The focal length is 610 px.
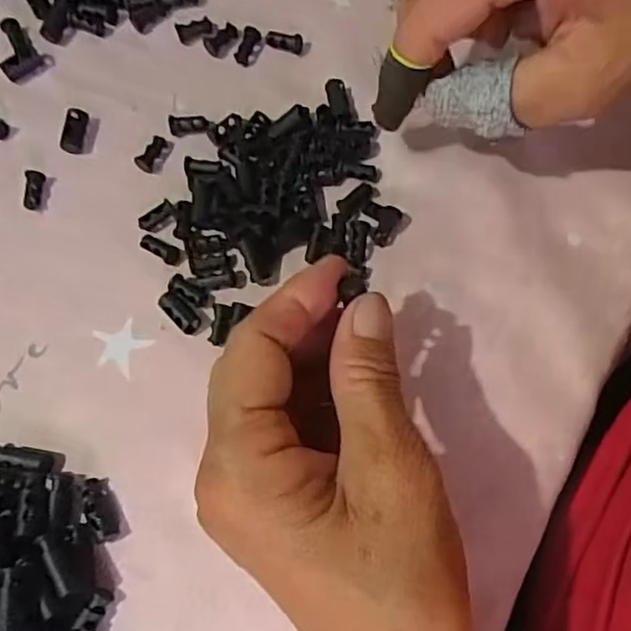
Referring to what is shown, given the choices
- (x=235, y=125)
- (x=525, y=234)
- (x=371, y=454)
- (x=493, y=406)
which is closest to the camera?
(x=371, y=454)

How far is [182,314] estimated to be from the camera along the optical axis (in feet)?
0.84

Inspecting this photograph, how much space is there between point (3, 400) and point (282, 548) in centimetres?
16.1

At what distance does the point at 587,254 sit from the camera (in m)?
0.25

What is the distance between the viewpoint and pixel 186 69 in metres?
0.31

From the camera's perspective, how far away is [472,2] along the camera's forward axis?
209 millimetres

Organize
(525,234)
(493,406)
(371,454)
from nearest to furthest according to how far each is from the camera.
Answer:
(371,454) < (493,406) < (525,234)

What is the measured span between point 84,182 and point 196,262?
0.07 metres

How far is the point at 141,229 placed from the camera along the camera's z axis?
0.913 ft

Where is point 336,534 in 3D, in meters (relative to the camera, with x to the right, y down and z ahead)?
(0.006, 0.058, 0.158)

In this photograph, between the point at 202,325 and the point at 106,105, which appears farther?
the point at 106,105

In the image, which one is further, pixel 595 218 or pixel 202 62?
pixel 202 62

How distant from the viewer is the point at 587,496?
23.4 centimetres

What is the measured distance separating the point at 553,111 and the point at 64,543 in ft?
0.77

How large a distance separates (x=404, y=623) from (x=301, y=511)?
39mm

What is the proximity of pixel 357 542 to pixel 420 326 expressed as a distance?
113 mm

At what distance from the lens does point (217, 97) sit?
0.30m

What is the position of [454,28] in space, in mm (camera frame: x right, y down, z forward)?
(48, -97, 217)

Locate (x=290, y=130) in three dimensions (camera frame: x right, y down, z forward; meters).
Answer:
(-0.010, -0.079, 0.279)

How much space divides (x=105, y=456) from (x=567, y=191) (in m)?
0.22

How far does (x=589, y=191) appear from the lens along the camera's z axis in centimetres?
25.8

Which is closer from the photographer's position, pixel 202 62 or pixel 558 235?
pixel 558 235

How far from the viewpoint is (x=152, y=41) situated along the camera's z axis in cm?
31.5
